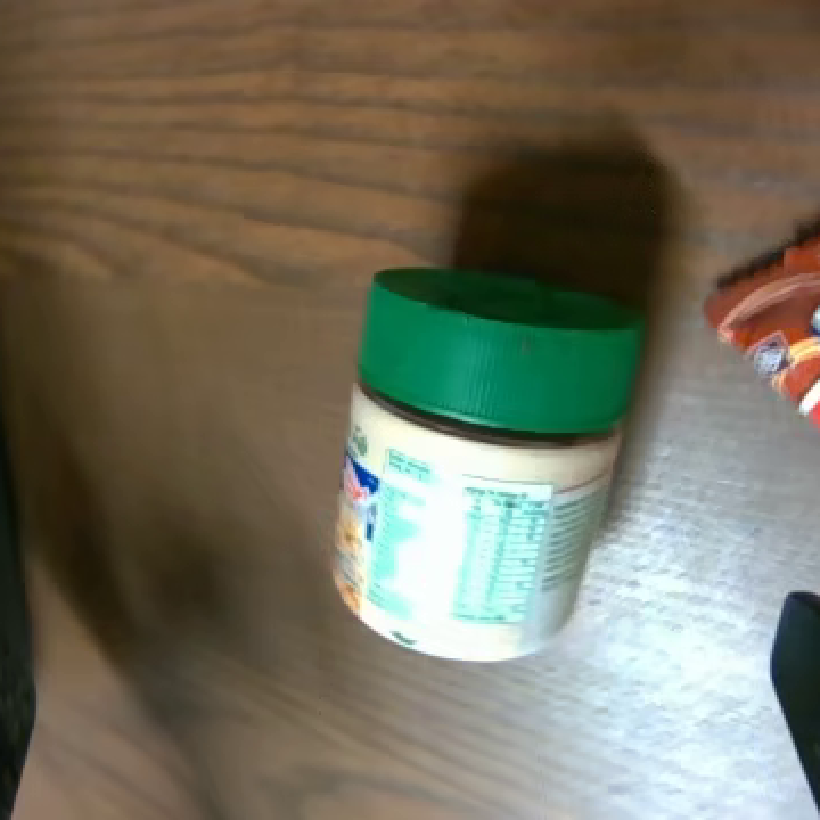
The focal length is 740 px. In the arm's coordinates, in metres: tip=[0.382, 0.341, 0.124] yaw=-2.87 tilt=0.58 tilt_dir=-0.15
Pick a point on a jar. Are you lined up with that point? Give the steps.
Jar: pixel (497, 354)
Going straight down, the gripper lands at: (567, 509)
Error right in the image ~ -0.012 m
Error up in the image ~ 0.034 m
Image right, in the arm's axes = (cos(yaw), sin(yaw)) = (cos(-2.87), sin(-2.87)) = (-0.963, -0.268)
Image up, in the arm's axes = (-sin(yaw), cos(yaw)) = (0.268, -0.963)
Move = error right * image right + error up * image up = -0.012 * (-0.963, -0.268) + 0.034 * (0.268, -0.963) = (0.021, -0.030) m
New position = tip + move = (0.382, 0.341) + (0.021, -0.030) = (0.403, 0.311) m
Distance to move = sqrt(0.021**2 + (-0.030)**2) = 0.037 m
Lined up (within 0.02 m)? 0.037 >= 0.02, so no
